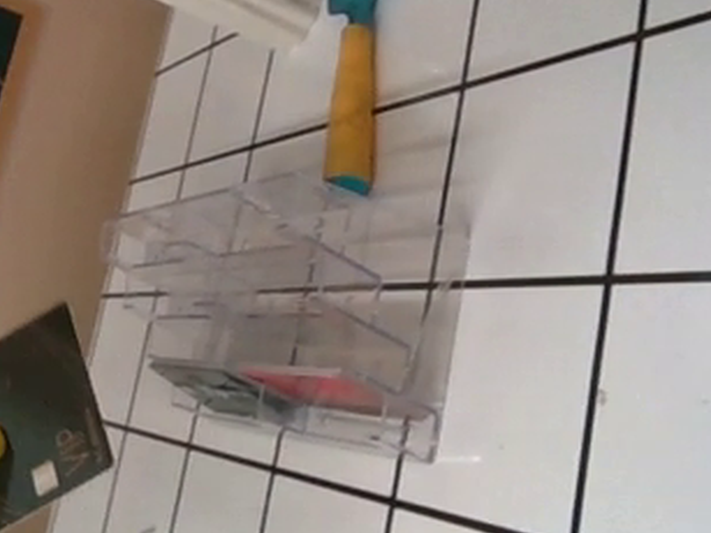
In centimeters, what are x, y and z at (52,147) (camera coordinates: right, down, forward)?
(-27.5, -10.8, 80.5)

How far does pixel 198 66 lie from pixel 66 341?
0.435 meters

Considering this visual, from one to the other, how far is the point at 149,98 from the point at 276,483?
424 millimetres

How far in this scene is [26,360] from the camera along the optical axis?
336 millimetres

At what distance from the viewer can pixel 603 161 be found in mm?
372

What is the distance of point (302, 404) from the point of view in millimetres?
478

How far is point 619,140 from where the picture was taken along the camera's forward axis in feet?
1.209

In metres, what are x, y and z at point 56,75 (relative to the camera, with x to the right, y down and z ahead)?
(-0.273, -0.175, 0.811)

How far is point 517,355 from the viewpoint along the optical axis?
0.380 m

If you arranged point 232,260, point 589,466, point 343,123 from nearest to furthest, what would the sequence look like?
1. point 589,466
2. point 343,123
3. point 232,260

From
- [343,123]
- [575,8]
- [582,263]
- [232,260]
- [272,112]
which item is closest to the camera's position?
[582,263]

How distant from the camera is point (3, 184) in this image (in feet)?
2.555

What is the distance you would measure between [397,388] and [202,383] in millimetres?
130

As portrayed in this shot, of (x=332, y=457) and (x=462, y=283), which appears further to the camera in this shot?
(x=332, y=457)

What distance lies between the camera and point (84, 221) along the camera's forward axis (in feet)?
2.675

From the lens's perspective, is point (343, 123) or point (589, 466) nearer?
point (589, 466)

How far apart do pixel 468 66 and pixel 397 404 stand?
0.550ft

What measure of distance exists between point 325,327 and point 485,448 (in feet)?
0.443

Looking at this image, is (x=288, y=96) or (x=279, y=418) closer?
(x=279, y=418)

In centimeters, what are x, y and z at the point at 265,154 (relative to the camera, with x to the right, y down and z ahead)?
(-6.0, -7.3, 59.6)

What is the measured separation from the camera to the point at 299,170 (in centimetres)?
55.4

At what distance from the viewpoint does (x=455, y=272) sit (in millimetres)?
423

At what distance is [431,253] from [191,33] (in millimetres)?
403
